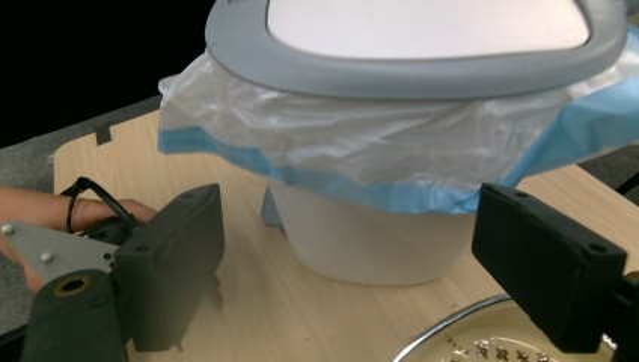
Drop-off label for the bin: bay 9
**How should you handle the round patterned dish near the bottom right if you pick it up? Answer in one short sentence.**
Grip it gently by the rim and keep it level so that nothing inside spills.

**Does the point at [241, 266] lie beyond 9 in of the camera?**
Yep.

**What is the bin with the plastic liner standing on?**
a light wooden tabletop

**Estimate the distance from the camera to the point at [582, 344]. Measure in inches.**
2.7 in.

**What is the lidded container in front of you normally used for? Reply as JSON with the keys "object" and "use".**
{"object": "bin", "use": "holding rubbish"}

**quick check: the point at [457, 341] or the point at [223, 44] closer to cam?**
The point at [223, 44].

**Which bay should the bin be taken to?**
bay 9

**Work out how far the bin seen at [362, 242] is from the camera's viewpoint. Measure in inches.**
9.9 in.

